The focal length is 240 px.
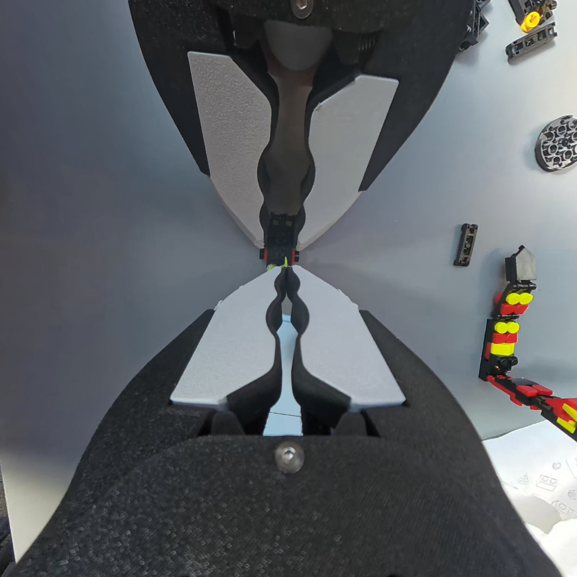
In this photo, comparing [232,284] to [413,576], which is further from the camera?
[232,284]

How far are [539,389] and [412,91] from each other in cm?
19.2

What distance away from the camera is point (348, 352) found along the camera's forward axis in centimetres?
7.8

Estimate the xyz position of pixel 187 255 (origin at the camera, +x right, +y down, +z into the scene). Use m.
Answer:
(-0.067, -0.022, 0.162)

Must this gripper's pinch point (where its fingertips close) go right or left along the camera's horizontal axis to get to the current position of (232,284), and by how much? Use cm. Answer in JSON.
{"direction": "left", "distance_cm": 3.8}

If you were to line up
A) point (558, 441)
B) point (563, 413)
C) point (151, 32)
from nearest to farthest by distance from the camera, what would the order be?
point (151, 32), point (563, 413), point (558, 441)

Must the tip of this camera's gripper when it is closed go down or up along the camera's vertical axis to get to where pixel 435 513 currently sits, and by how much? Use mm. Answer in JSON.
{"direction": "down", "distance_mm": 49}

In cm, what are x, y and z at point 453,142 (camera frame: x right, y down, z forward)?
(10.7, -9.5, 15.7)

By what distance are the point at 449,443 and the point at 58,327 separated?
0.224 m

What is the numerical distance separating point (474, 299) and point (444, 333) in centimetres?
3.2

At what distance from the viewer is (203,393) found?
6.5 cm

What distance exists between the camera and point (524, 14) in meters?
0.141

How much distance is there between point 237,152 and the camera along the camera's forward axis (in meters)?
0.097

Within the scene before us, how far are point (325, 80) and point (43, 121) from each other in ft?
0.559

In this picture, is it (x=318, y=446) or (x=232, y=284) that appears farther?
(x=232, y=284)

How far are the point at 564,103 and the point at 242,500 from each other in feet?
0.880

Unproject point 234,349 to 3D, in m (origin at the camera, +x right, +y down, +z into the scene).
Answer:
(-0.017, 0.020, 0.078)

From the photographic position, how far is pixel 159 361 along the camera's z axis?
0.240 feet

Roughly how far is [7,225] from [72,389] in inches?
4.57

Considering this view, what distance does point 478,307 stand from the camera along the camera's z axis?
0.180 meters

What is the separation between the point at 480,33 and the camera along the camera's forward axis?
0.142 m

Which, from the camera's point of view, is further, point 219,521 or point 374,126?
point 374,126

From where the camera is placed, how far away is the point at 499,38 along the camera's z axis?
0.482ft

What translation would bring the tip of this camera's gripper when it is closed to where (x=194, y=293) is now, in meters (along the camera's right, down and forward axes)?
(-0.064, 0.013, 0.024)

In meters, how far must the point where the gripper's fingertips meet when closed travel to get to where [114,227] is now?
0.116

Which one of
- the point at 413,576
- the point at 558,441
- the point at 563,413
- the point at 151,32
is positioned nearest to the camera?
the point at 413,576

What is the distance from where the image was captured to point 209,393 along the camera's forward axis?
6.4cm
